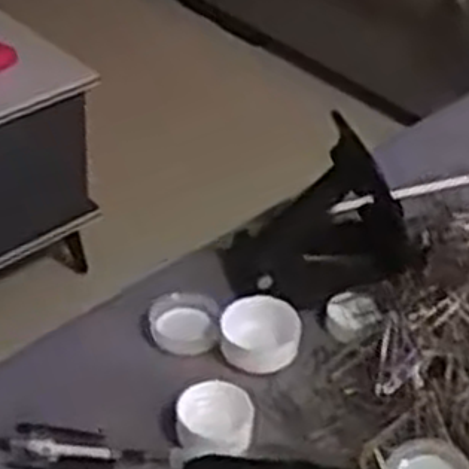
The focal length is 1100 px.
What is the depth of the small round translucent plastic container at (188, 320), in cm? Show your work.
Endpoints: (147, 320), (217, 320)
True size ≈ 4.0 cm
Size in the image = 217 - 147 = 70 px
Depth = focal length * true size / size in the image = 1100 * 4.0 / 70 = 62.9 cm
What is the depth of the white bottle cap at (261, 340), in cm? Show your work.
Endpoints: (219, 330), (302, 330)
True size ≈ 4.6 cm
Size in the image = 302 - 219 = 83 px
Depth = focal length * true size / size in the image = 1100 * 4.6 / 83 = 61.0 cm
